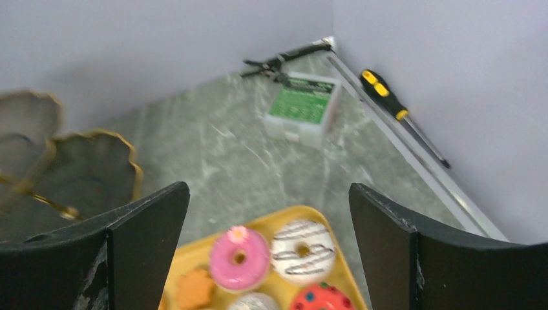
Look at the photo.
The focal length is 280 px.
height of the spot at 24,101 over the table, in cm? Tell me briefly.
It's 14 centimeters up.
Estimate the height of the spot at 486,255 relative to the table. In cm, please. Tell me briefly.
It's 27 centimeters up.
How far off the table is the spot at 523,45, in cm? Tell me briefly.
It's 16 centimeters up.
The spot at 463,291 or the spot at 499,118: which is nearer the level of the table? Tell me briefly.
The spot at 499,118 is lower.
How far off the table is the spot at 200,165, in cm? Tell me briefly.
Its height is 0 centimeters.
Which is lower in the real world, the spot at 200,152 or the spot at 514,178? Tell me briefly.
The spot at 200,152 is lower.
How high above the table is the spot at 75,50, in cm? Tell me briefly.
Its height is 13 centimeters.
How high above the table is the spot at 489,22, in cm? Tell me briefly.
Its height is 16 centimeters.
